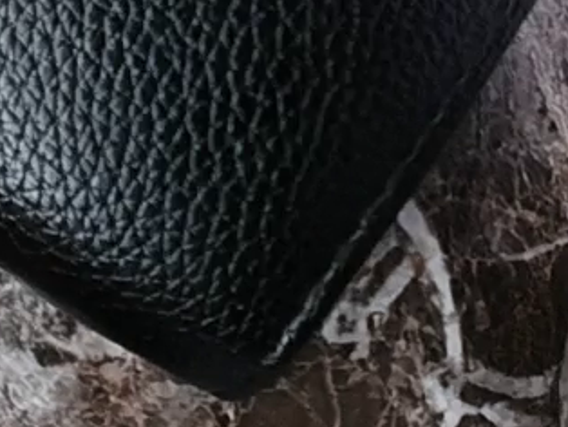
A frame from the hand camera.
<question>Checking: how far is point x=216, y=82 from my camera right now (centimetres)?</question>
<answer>Along the camera's viewing axis, point x=216, y=82 is 7.2 centimetres out.</answer>
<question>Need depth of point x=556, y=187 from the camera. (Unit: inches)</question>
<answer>The camera sees point x=556, y=187 at a depth of 4.6 inches.</answer>
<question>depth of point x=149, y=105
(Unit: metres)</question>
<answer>Relative to the camera, point x=149, y=105 sits at a depth of 0.071 metres.</answer>
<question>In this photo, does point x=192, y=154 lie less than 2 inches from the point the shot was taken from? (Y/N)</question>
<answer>N</answer>
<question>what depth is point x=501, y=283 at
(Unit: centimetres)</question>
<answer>Point x=501, y=283 appears at a camera distance of 11.6 centimetres.</answer>
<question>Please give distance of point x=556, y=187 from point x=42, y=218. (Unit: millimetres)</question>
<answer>Measured in 3D, the distance from point x=556, y=187 to point x=42, y=218 is 96 millimetres.</answer>
